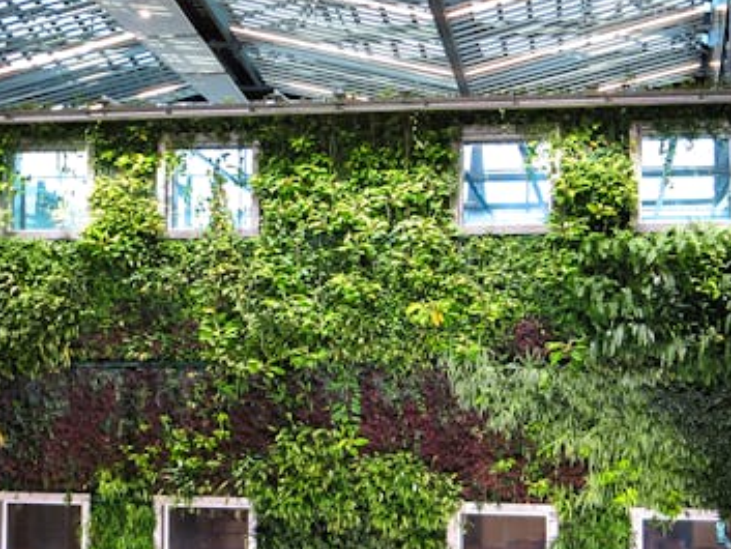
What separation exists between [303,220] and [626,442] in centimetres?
296

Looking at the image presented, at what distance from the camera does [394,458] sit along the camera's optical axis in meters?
11.0

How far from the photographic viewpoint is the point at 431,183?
11.1 m

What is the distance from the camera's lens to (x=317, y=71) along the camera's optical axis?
15.8 metres

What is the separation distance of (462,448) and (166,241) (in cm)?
284

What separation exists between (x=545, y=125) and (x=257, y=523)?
3.78 meters

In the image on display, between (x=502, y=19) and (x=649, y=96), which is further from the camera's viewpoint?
(x=502, y=19)

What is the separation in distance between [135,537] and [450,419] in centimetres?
265

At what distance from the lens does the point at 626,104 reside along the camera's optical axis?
10909 mm

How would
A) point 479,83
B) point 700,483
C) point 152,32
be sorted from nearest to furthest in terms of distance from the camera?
point 700,483 < point 152,32 < point 479,83

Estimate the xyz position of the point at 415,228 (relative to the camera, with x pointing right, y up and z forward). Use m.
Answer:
(0.38, 0.35, 11.10)

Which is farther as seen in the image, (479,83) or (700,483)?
(479,83)

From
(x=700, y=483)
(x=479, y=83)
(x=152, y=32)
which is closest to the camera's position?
(x=700, y=483)

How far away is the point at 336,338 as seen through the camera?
36.5ft

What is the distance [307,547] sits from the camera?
1104 centimetres

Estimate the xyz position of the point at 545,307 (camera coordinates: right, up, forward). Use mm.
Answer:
(1355, -248, 10913)

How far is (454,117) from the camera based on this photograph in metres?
11.2

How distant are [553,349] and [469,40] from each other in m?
3.84

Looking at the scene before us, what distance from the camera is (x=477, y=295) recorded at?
36.1 ft

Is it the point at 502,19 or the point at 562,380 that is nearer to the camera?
the point at 562,380

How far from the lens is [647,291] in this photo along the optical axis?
35.0 feet

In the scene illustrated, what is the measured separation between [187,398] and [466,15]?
4.12 meters

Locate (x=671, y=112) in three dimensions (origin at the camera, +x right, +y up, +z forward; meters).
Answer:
(2.31, 1.22, 10.92)
